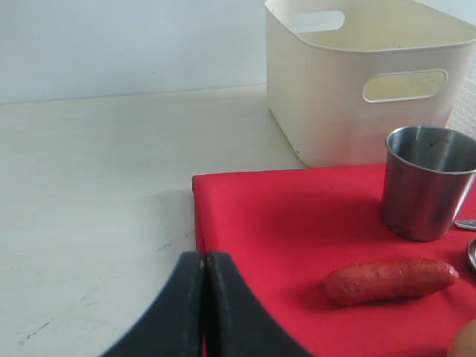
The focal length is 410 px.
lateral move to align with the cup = 7.1 inches right.
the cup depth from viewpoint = 13.5 inches.
